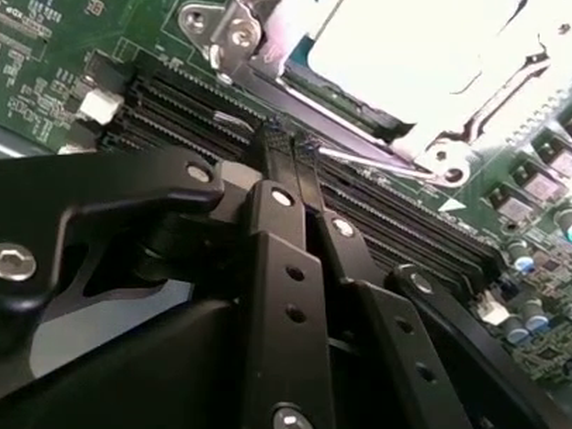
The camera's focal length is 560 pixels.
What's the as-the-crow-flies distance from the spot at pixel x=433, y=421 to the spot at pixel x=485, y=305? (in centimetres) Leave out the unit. 13
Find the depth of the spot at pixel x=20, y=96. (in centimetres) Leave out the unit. 16
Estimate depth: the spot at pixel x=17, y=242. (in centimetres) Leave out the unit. 7
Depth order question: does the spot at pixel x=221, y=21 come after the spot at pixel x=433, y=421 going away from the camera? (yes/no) Yes.
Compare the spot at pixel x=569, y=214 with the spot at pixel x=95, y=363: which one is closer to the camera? spot at pixel x=95, y=363
